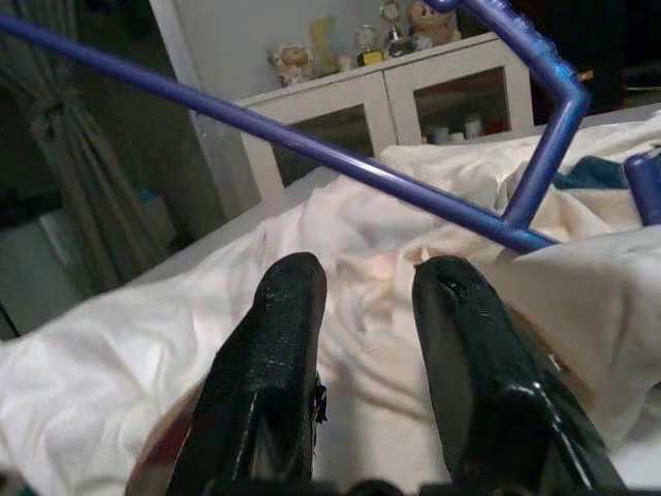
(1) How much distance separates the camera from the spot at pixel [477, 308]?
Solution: Roughly 2.8 in.
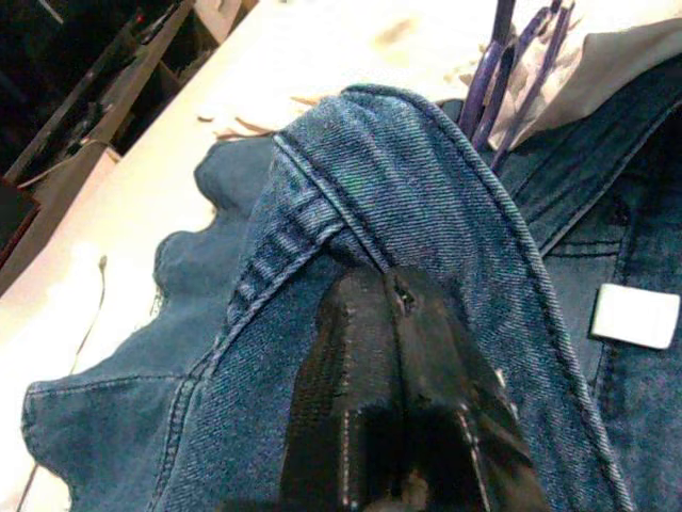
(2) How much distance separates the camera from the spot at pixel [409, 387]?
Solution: Roughly 2.4 in.
